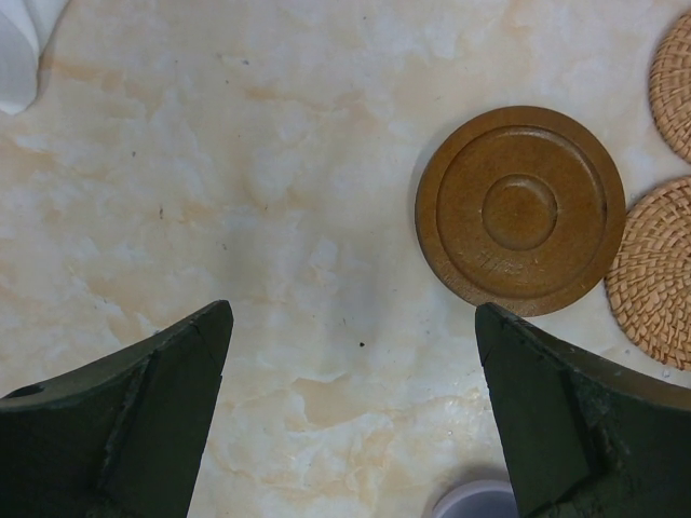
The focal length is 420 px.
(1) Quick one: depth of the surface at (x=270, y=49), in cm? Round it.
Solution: About 22 cm.
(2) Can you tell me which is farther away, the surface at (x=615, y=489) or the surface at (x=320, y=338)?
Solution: The surface at (x=320, y=338).
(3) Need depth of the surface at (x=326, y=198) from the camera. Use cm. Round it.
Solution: About 23 cm.
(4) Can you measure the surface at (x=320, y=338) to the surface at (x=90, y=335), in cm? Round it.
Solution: About 12 cm.
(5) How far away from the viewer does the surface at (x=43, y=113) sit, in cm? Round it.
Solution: About 22 cm.
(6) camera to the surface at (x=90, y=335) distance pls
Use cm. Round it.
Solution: About 22 cm.
